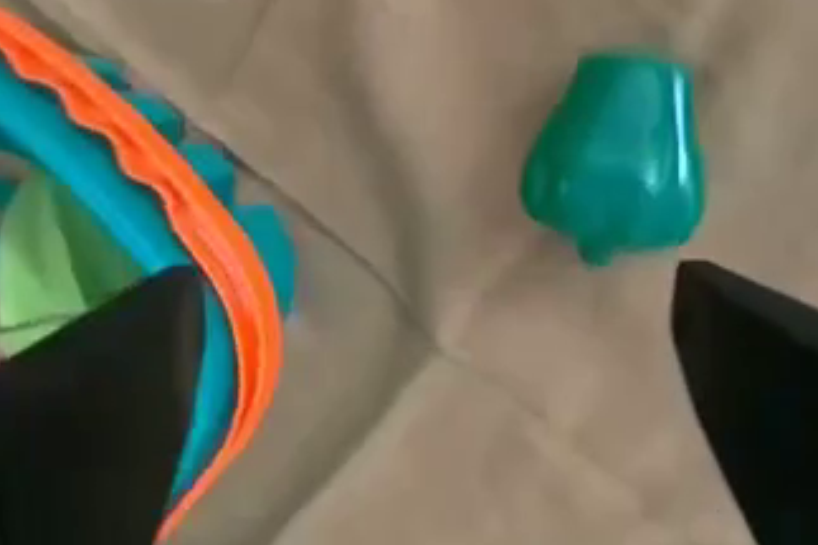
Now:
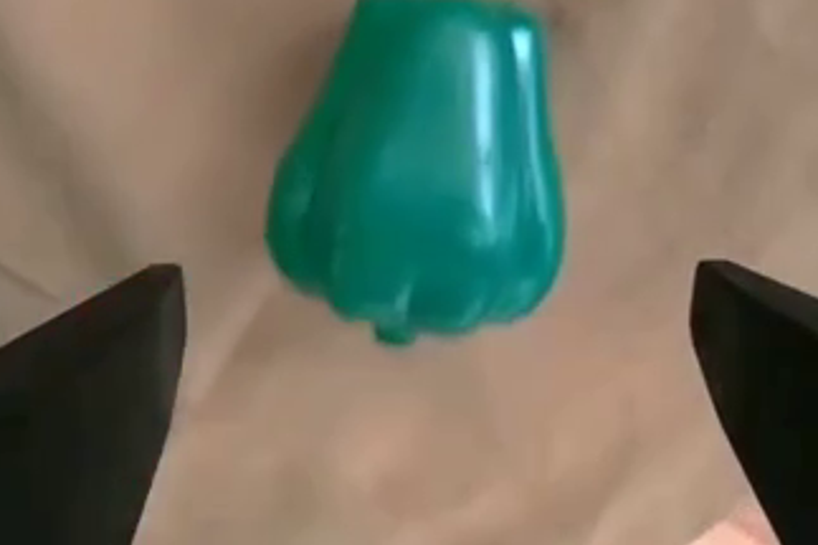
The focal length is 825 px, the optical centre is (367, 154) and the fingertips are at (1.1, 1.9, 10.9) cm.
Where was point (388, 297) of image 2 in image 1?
[589, 223]
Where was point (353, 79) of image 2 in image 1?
[577, 97]
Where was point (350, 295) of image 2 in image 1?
[566, 222]
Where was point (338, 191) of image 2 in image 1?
[561, 165]
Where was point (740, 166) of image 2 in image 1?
out of view
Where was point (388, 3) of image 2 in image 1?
[597, 61]
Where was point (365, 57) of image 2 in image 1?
[585, 85]
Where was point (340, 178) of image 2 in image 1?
[566, 152]
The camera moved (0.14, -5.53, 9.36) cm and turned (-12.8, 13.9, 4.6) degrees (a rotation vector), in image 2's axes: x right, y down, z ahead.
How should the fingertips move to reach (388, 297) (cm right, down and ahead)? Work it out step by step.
Same point in image 1: (589, 223)
Lens distortion: small
Without the rotation = (589, 223) rotated by (12.8, -13.9, -4.6) degrees = (381, 28)
Disparity in y = 28 − 297 = -269 px
Pixels from centre = 28 − 154 = -126 px
Depth = (focal length × move down − pixels from centre × move ahead) ÷ disparity = (825 × (-5.53) − (-126) × 9.36) ÷ (-269) = (-4562.25 − (-1179.36)) ÷ (-269) = -3382.89 ÷ (-269) = 12.6 cm
Right of the camera = (x − centre x) × depth ÷ focal length = (388 − 367) × 12.6 ÷ 825 = 0.3 cm
Down from the camera = (y − centre y) × depth ÷ focal length = (297 − 154) × 12.6 ÷ 825 = 2.2 cm
Offset = (right, down, depth) − fingertips = (0.3, 2.2, 12.6) − (1.1, 1.9, 10.9) = (-0.8, 0.3, 1.7) cm
Between the fingers? maybe
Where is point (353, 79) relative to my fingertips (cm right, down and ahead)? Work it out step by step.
Same point in image 1: (577, 97)
Lens distortion: small
Without the rotation = (577, 97) rotated by (12.8, -13.9, -4.6) degrees = (364, -99)
Disparity in y = -99 − 79 = -178 px
Pixels from centre = -99 − 154 = -253 px
Depth = (focal length × move down − pixels from centre × move ahead) ÷ disparity = (825 × (-5.53) − (-253) × 9.36) ÷ (-178) = (-4562.25 − (-2368.08)) ÷ (-178) = -2194.17 ÷ (-178) = 12.3 cm
Right of the camera = (x − centre x) × depth ÷ focal length = (353 − 367) × 12.3 ÷ 825 = -0.2 cm
Down from the camera = (y − centre y) × depth ÷ focal length = (79 − 154) × 12.3 ÷ 825 = -1.1 cm
Offset = (right, down, depth) − fingertips = (-0.2, -1.1, 12.3) − (1.1, 1.9, 10.9) = (-1.3, -3.0, 1.4) cm
Between the fingers? no
